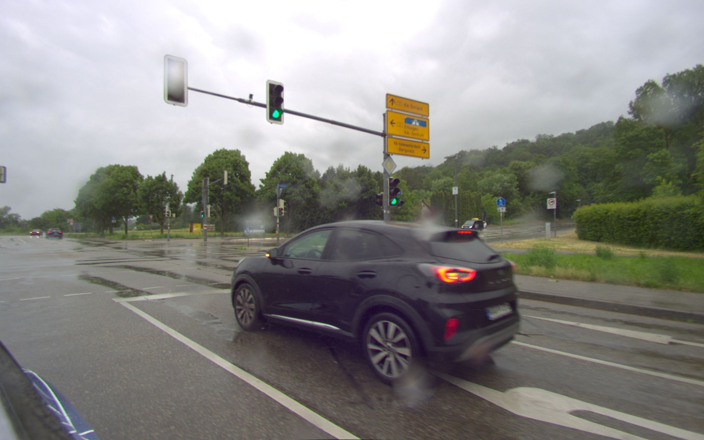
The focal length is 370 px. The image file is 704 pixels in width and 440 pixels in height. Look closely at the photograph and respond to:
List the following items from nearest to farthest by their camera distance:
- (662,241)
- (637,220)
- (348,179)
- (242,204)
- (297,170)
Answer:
(662,241) → (637,220) → (297,170) → (242,204) → (348,179)

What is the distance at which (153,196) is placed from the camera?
53.5 meters

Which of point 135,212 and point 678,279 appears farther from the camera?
point 135,212

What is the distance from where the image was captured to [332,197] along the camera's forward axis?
53.2 m

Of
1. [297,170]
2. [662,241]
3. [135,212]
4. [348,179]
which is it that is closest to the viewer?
[662,241]

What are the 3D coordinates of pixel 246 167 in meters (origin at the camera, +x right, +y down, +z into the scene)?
(-14.58, -7.34, 53.42)

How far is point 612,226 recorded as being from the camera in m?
24.4

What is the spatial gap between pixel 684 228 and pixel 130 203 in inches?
2468

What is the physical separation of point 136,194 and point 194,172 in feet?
46.3

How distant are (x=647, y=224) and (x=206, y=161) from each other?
4739cm

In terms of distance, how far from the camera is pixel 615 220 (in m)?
23.8

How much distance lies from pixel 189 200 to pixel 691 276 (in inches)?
1986

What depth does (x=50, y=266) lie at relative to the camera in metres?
14.0

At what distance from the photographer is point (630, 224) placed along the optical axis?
72.4 ft

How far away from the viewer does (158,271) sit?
493 inches

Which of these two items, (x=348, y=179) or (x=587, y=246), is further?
(x=348, y=179)

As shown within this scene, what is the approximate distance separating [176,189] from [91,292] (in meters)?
49.1

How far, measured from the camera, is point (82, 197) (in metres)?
62.3

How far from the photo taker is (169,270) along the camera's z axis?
13024mm

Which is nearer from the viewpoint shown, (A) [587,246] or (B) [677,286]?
(B) [677,286]

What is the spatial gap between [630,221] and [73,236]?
231 ft

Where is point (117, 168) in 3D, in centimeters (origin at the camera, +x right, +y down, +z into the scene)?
(-4109, -867, 6555)

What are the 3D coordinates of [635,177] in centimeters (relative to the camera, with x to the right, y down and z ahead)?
(5859, -806, 7401)
